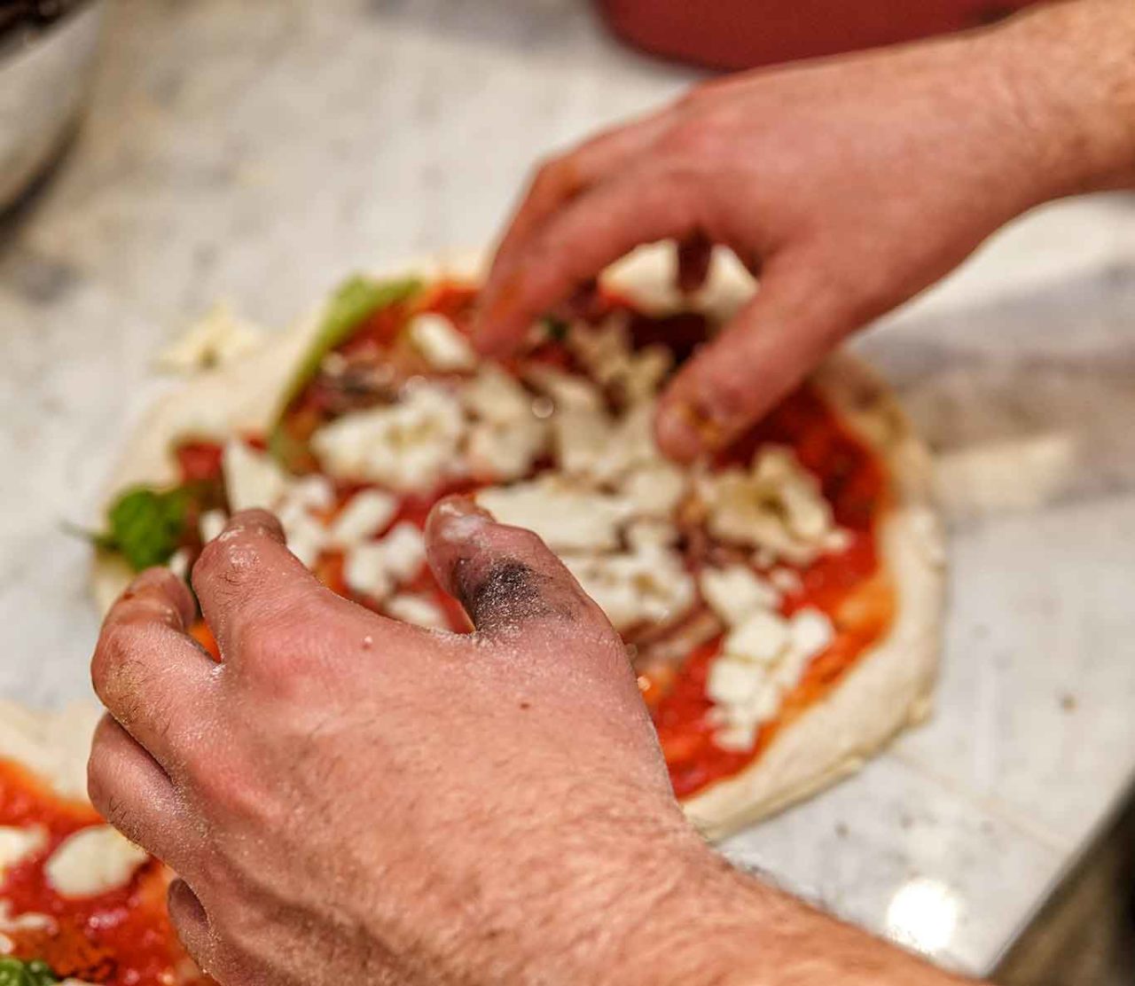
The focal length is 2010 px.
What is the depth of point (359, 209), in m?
0.775
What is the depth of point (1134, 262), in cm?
75.4
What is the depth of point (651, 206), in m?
0.600
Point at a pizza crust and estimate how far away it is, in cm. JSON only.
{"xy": [842, 381], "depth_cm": 68.5}
